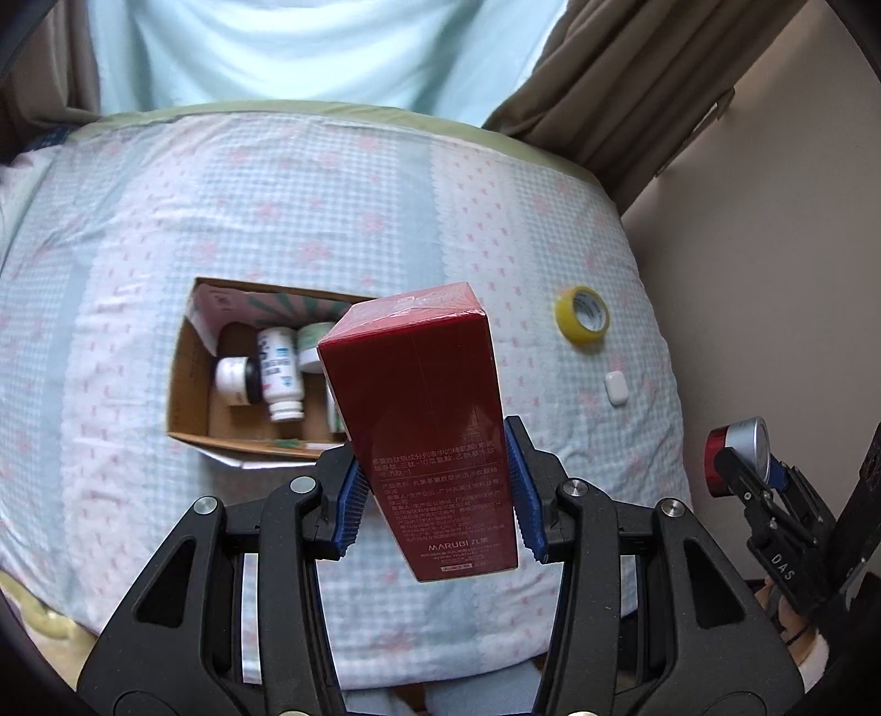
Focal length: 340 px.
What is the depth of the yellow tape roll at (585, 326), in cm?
55.5
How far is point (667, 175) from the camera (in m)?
0.731
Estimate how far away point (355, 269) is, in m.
0.460
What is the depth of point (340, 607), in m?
0.292
